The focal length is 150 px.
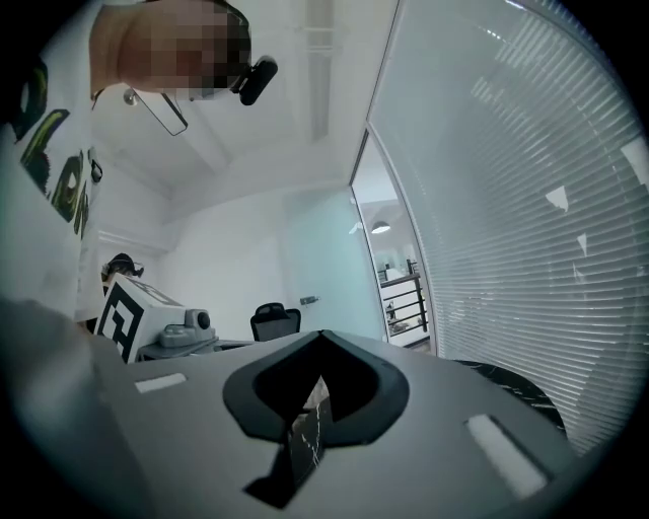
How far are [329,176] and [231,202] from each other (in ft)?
4.67

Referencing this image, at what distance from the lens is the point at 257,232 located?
5.995 feet

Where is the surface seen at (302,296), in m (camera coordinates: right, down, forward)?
(-0.231, 0.463, 1.707)

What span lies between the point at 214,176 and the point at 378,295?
3.02 metres

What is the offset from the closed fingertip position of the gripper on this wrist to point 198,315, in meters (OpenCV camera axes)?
(-0.115, 0.006, 0.013)

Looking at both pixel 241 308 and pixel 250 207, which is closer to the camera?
pixel 241 308

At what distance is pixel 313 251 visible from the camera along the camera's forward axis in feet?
5.90

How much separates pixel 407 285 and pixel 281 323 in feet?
5.92

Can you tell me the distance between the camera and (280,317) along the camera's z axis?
1.38m

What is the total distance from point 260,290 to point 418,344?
232.0 cm

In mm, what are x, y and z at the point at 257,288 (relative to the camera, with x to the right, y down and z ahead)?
(-781, 383, 1710)

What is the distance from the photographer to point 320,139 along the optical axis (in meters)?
2.19

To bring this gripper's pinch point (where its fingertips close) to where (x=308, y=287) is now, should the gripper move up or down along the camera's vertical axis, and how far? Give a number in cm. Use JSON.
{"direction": "down", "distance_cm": 30.6}

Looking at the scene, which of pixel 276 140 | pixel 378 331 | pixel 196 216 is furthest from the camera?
pixel 276 140

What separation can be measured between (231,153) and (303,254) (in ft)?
7.07

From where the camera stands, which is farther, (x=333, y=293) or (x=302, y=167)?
(x=302, y=167)

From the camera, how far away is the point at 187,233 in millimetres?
1810

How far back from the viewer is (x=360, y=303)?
5.617 feet

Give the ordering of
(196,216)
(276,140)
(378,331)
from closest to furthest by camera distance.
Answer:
(378,331), (196,216), (276,140)

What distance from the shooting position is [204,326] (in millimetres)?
122

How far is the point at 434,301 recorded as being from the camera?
778mm

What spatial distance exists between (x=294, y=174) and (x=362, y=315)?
2073 mm

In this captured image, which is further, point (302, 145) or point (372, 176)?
point (302, 145)

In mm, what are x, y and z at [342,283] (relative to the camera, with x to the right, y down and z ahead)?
(225, 315, 1745)

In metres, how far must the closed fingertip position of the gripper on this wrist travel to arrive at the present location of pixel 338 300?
1.68

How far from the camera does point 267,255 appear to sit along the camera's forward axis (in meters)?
1.78

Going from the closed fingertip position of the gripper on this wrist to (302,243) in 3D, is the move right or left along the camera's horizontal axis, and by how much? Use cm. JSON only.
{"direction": "left", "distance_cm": 23.5}
